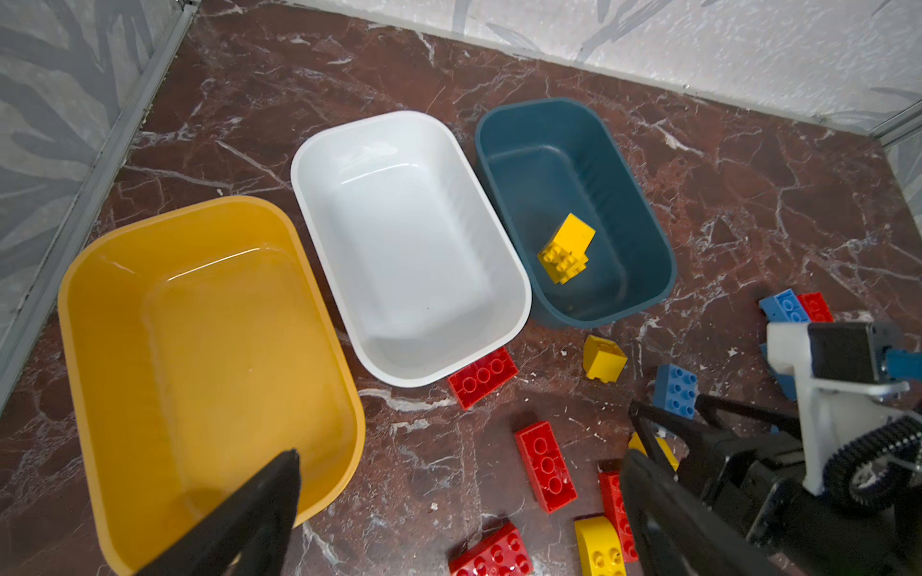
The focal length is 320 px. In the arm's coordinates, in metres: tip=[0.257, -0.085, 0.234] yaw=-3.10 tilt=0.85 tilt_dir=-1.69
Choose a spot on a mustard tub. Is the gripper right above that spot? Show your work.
Mustard tub: at (199, 324)
Where the gripper would land: (414, 438)
Gap right in the picture ≈ -0.200 m
Gap up in the picture ≈ 0.092 m
Picture right, in the arm's axes = (cos(yaw), sin(yaw)) = (cos(-3.10), sin(-3.10)) = (-0.999, -0.042)
Picture up, in the arm's axes = (-sin(yaw), cos(yaw)) = (0.042, -0.999)
Move = gap right × picture right + gap up × picture up = -0.200 × (-0.999, -0.042) + 0.092 × (0.042, -0.999) = (0.204, -0.084) m
Goal = tip + move = (0.257, -0.085) + (0.204, -0.084) = (0.461, -0.169) m
Distance to move = √(0.204² + (-0.084)²) = 0.221 m
Lined up (within 0.02 m)? 0.221 ≥ 0.02, so no
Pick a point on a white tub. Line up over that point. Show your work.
White tub: at (408, 239)
Where the gripper would land: (414, 438)
Gap right in the picture ≈ -0.014 m
Gap up in the picture ≈ 0.190 m
Picture right, in the arm's axes = (cos(yaw), sin(yaw)) = (cos(-3.10), sin(-3.10)) = (-0.999, -0.042)
Picture up, in the arm's axes = (-sin(yaw), cos(yaw)) = (0.042, -0.999)
Move = gap right × picture right + gap up × picture up = -0.014 × (-0.999, -0.042) + 0.190 × (0.042, -0.999) = (0.022, -0.189) m
Goal = tip + move = (0.257, -0.085) + (0.022, -0.189) = (0.279, -0.274) m
Distance to move = √(0.022² + (-0.189)²) = 0.190 m
Lined up to begin with (within 0.02 m)? 0.190 ≥ 0.02, so no
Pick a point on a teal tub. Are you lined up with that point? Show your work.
Teal tub: at (563, 164)
Where the gripper would land: (414, 438)
Gap right in the picture ≈ 0.182 m
Gap up in the picture ≈ 0.307 m
Picture right, in the arm's axes = (cos(yaw), sin(yaw)) = (cos(-3.10), sin(-3.10)) = (-0.999, -0.042)
Picture up, in the arm's axes = (-sin(yaw), cos(yaw)) = (0.042, -0.999)
Move = gap right × picture right + gap up × picture up = 0.182 × (-0.999, -0.042) + 0.307 × (0.042, -0.999) = (-0.169, -0.314) m
Goal = tip + move = (0.257, -0.085) + (-0.169, -0.314) = (0.088, -0.399) m
Distance to move = √((-0.169)² + (-0.314)²) = 0.357 m
Lined up (within 0.02 m)? 0.357 ≥ 0.02, so no
